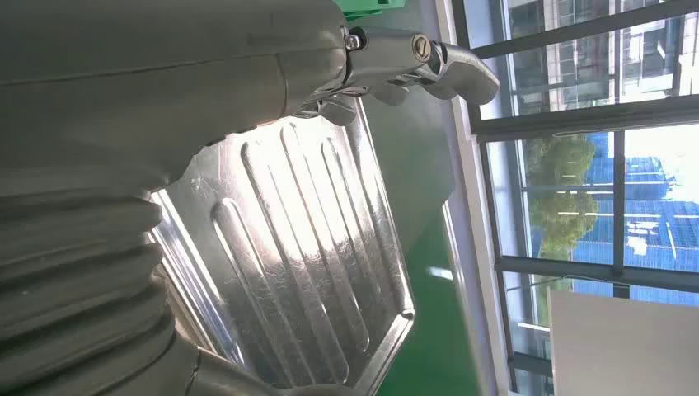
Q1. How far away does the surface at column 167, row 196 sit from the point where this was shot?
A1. 20.5 cm

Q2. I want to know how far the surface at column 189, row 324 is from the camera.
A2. 21.0 cm

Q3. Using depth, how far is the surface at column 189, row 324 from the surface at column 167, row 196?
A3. 7.7 cm

